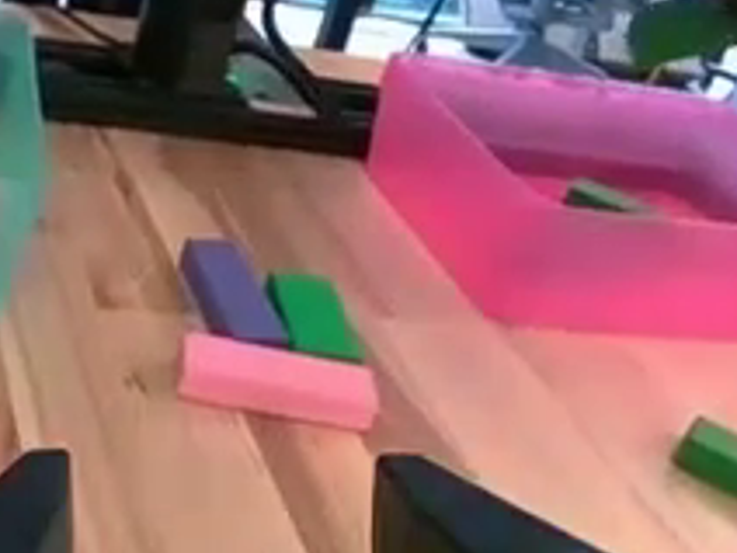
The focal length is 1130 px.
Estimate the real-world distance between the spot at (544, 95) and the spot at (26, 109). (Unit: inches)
14.1
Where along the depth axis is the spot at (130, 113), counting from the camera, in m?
0.608
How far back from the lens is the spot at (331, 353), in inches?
17.8
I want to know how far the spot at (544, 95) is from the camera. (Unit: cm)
71.8
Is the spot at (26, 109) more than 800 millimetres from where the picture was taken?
nope
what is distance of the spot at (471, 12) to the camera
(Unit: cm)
375.1
